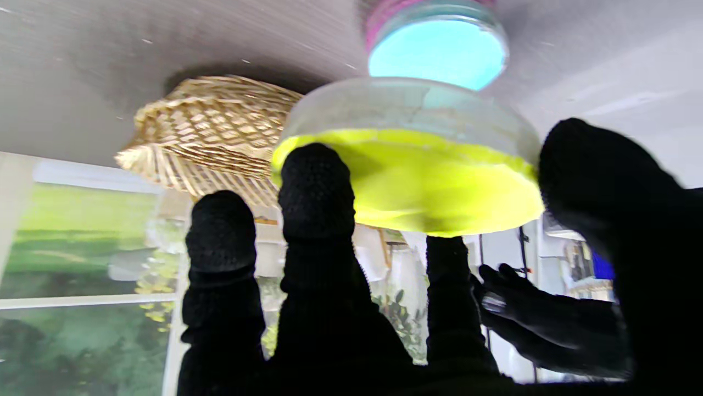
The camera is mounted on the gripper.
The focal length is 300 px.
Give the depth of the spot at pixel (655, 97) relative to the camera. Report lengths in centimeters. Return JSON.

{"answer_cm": 29.7}

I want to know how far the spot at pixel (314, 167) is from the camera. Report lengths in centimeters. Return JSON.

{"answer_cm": 7.4}

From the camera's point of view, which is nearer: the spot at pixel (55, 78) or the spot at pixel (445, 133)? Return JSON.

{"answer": "spot at pixel (445, 133)"}

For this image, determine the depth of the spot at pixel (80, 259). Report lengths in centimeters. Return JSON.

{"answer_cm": 46.5}

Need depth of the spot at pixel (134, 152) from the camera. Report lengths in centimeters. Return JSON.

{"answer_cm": 23.6}

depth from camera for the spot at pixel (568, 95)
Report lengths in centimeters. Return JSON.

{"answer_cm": 29.2}

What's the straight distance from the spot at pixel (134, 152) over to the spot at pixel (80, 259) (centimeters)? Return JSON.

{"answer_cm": 37.1}

